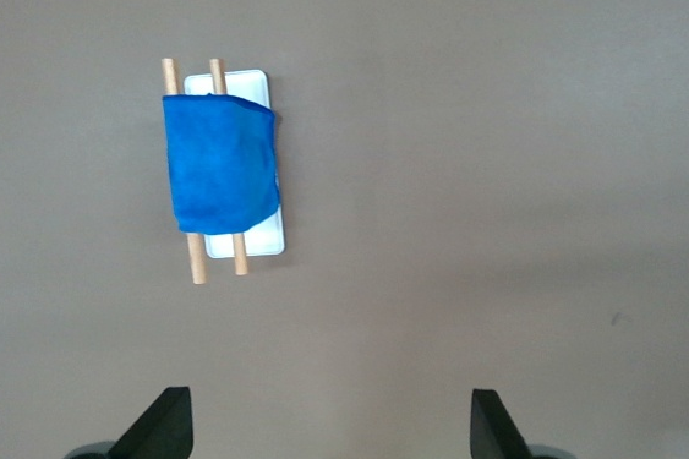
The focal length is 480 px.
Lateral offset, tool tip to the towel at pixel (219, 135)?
14.3 centimetres to the left

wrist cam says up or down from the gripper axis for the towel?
Up

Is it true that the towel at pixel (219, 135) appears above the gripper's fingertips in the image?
Yes

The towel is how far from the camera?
~51.1 centimetres

